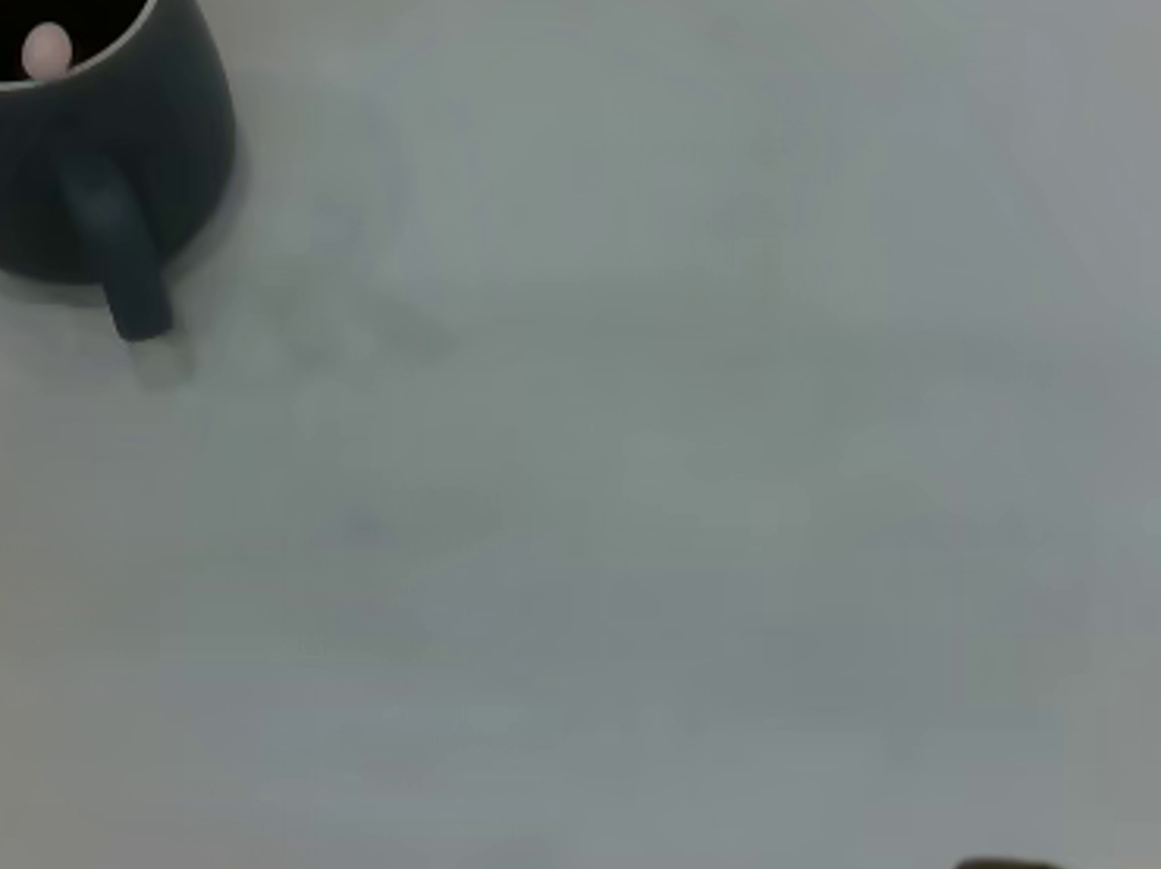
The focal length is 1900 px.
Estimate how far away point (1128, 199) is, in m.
0.587
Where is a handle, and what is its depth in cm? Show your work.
Location: (105, 211)
Edges: (76, 143), (156, 334)
Size in the image = sqrt((156 - 76)**2 + (334 - 143)**2) = 207 px
Physical size ~ 5.9 cm
Distance from the camera = focal length * physical size / size in the image = 1900 * 5.9 / 207 = 54.2 cm
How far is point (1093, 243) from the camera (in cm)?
57.9
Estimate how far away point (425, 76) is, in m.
0.611
